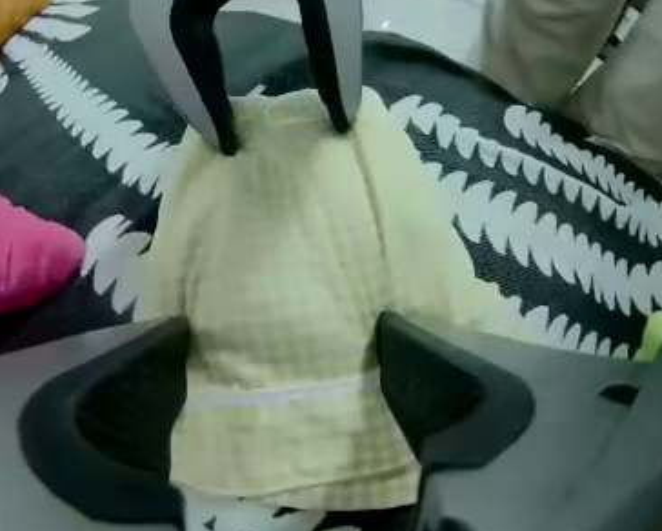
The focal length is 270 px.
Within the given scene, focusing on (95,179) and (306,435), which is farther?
(95,179)

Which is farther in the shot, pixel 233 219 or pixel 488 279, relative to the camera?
pixel 488 279

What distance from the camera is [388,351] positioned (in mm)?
94

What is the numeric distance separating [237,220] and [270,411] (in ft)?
0.239

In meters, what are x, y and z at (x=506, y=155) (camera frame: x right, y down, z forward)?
(0.138, -0.076, 0.187)

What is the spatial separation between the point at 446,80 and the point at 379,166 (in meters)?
0.174

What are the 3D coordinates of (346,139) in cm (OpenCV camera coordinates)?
(0.9, -5.9, 12.1)

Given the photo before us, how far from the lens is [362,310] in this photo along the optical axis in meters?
0.108

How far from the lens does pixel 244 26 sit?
0.742 feet

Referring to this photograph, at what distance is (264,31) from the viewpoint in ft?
0.729

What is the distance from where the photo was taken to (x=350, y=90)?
0.128 m

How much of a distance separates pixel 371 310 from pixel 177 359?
0.229 ft

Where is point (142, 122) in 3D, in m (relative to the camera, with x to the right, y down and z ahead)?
(-0.149, -0.106, 0.165)

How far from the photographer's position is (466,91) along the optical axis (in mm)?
206

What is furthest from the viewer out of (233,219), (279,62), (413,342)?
(279,62)

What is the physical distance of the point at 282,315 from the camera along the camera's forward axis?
0.101 meters

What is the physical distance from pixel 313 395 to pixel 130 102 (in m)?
0.258

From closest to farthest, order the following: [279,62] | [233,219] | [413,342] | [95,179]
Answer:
[413,342]
[233,219]
[95,179]
[279,62]

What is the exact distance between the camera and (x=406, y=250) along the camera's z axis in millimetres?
113

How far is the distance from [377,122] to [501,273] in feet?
0.370

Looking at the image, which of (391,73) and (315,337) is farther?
(391,73)

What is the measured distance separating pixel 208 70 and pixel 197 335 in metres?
0.127

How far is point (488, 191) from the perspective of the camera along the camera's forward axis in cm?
17.5
